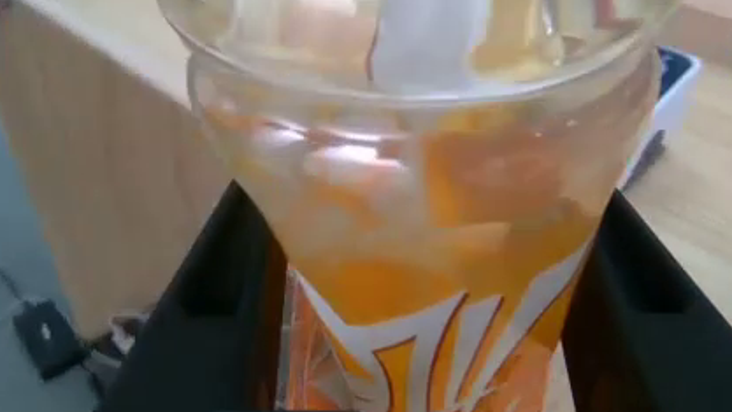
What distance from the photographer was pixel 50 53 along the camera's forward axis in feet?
3.256

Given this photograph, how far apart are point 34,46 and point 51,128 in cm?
16.5

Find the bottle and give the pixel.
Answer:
(418,148)

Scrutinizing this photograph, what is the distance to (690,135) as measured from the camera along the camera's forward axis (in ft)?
1.426

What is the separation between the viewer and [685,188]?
38.7 cm

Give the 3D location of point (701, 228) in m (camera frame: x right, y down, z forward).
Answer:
(0.209, 0.014, 0.358)

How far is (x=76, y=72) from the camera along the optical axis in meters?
1.041

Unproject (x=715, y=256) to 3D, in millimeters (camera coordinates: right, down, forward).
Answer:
(207, 30, 340)

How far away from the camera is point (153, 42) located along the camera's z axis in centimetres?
48.7

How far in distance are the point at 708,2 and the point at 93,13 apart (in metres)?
0.653

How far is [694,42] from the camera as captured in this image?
56.5 cm

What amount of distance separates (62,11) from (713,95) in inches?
23.52

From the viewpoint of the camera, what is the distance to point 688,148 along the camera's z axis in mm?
422

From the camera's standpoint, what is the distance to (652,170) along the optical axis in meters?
0.401
